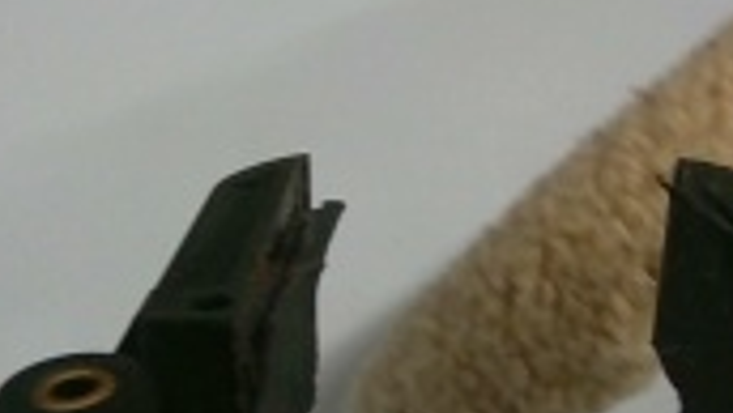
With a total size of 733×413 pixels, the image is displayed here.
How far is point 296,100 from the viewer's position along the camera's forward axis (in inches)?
11.88

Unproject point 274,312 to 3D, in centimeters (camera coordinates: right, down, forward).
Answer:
(-0.8, 0.9, 8.0)

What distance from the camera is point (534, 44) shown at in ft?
1.153

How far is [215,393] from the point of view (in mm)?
74

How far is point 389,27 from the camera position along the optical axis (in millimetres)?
342

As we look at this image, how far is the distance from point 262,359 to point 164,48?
24.8 centimetres

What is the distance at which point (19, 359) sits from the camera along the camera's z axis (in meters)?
0.216

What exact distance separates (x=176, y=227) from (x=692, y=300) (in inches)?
7.16

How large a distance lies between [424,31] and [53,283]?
0.561 ft

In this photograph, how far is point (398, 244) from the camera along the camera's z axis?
262 mm

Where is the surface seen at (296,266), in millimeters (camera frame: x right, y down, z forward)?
(-7, 6, 88)

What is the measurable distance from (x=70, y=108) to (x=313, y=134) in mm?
73

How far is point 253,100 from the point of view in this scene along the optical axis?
0.978 feet

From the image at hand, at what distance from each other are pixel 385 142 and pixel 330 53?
48mm

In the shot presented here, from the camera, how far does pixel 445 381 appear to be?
0.164 meters

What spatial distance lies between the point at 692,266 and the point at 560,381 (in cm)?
6.9

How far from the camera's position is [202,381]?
0.242ft

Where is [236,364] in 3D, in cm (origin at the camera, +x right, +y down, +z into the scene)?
(-1.0, 1.2, 7.3)
